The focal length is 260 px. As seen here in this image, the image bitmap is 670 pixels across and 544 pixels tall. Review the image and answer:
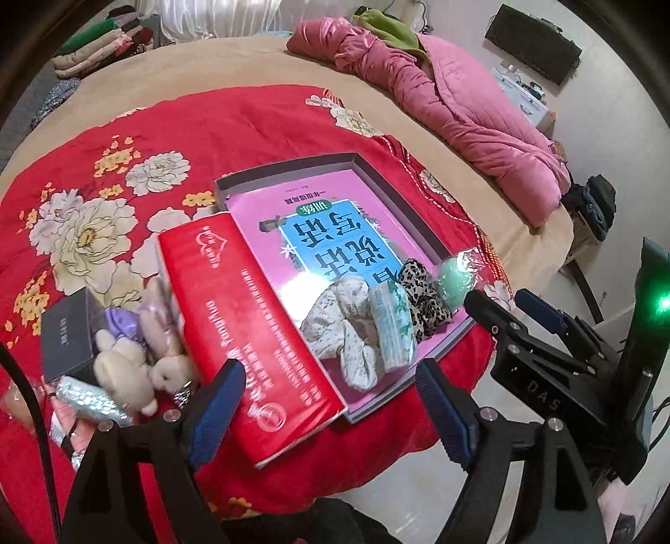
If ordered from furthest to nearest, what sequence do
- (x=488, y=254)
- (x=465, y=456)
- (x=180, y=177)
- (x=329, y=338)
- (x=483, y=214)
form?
(x=483, y=214)
(x=488, y=254)
(x=180, y=177)
(x=329, y=338)
(x=465, y=456)

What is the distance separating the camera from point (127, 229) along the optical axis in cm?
23.7

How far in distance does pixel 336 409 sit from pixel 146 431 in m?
0.11

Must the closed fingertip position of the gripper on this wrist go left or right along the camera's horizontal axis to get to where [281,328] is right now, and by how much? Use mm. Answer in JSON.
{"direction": "left", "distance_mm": 32}

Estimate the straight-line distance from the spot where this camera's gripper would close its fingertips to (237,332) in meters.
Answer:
0.06

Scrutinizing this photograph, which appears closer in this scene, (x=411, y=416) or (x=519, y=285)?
(x=411, y=416)

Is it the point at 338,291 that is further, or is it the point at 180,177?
the point at 180,177

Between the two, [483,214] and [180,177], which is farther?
[483,214]

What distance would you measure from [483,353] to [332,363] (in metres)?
0.21

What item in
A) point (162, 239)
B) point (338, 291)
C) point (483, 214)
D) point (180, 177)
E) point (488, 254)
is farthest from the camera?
point (483, 214)

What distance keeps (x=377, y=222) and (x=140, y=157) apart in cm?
40.3

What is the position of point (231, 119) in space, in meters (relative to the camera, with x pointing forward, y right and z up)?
(0.380, -0.192, 0.328)

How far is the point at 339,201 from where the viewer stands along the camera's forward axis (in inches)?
13.25

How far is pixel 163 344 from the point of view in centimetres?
16.6

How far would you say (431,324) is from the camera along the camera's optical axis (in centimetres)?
25.9

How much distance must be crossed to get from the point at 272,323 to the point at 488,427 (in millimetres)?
133

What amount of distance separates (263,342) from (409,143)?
0.56 meters

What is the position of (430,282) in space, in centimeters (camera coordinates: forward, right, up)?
(28.3, 11.3, 1.2)

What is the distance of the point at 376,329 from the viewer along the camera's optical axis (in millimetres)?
234

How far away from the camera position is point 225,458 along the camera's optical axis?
0.17 m

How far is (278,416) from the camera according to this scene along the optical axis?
13.3 cm

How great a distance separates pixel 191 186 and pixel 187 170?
0.04 metres

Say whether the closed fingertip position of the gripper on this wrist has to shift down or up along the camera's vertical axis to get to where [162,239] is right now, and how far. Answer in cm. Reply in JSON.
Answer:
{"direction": "up", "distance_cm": 7.5}

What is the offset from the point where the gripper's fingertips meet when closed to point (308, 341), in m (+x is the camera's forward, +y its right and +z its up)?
(0.098, -0.021, -0.009)

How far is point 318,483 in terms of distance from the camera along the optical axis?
0.19m

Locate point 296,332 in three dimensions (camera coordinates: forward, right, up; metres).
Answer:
(0.165, -0.024, -0.026)

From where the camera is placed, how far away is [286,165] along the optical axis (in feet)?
1.03
